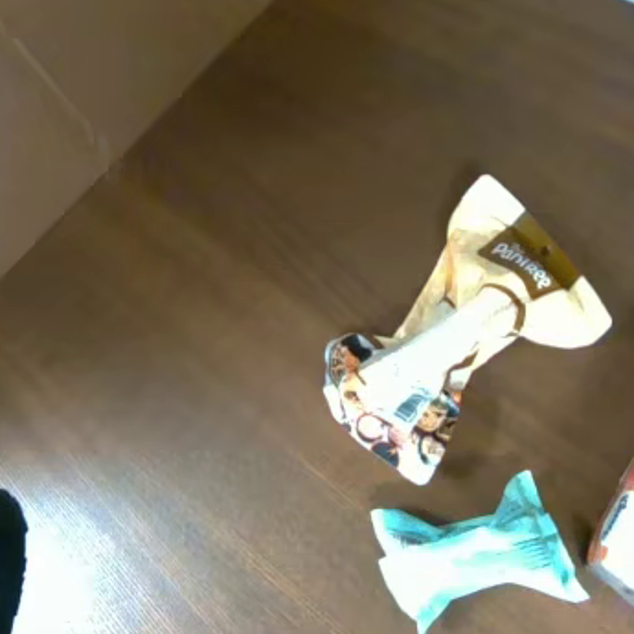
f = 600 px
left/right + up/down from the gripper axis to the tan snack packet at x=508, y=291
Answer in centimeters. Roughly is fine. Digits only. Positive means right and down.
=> [11, 10]
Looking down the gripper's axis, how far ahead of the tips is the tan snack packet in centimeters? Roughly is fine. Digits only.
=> 32
